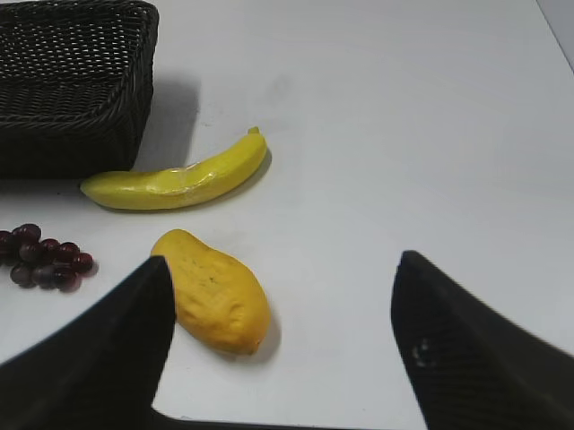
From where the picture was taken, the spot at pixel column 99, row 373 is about 3.0 inches away.
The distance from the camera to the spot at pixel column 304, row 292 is 14.3 inches.
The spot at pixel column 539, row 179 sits 16.4 inches from the camera.
